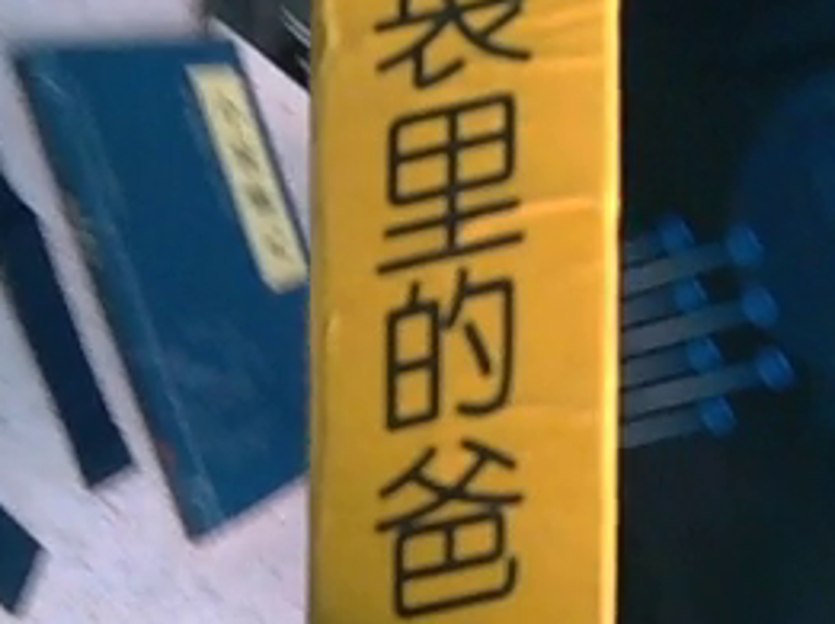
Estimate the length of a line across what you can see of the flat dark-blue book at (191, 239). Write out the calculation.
Real size ≈ 18.4 cm
Opposite edges: (119, 40), (282, 488)
Apparent size = √((282 - 119)² + (488 - 40)²) = 477 px
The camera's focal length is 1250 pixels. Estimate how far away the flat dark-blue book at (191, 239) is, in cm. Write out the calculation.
Distance = focal length · real size / apparent size = 1250 · 18.4 / 477 = 48.2 cm
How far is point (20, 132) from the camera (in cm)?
43.2
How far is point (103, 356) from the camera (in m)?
0.44
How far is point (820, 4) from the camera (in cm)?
72.2
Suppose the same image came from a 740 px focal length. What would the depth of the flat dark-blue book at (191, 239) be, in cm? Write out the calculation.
Distance = focal length · real size / apparent size = 740 · 18.4 / 477 = 28.5 cm
